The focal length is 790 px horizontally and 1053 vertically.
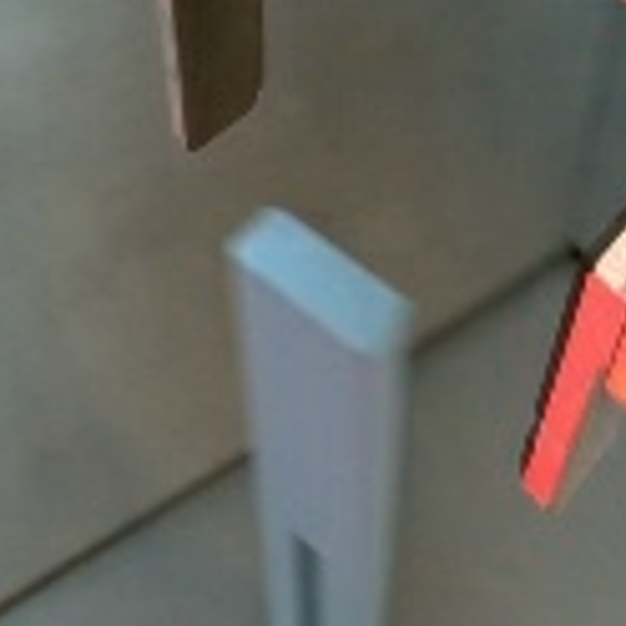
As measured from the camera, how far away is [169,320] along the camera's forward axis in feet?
1.041

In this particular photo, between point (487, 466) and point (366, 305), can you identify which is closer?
point (366, 305)

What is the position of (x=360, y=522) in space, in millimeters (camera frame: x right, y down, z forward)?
(13, 41, 206)

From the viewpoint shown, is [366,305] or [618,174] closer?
[366,305]

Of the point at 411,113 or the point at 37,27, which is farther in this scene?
the point at 411,113

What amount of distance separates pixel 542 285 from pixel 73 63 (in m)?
0.225

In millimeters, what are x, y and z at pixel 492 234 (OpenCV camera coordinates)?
(83, -27, 370)

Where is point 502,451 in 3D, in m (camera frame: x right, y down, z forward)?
(0.081, 0.045, 0.334)

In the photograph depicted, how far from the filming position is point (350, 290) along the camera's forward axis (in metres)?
0.177

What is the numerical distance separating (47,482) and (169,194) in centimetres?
9.6

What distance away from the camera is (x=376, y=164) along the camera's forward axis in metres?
0.348

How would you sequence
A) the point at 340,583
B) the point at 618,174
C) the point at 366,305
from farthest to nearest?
the point at 618,174, the point at 340,583, the point at 366,305

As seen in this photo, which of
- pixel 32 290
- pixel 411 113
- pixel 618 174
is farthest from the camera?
pixel 618 174

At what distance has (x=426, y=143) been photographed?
14.01 inches

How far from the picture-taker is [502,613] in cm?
29.5

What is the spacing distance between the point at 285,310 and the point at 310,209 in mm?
159

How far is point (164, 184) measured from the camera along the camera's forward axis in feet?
1.037

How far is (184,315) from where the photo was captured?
1.048ft

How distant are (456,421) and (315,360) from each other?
0.573 ft

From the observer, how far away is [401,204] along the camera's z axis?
0.353 metres

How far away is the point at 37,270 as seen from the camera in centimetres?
29.9

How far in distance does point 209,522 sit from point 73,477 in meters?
0.056

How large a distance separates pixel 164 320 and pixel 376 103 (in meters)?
0.115
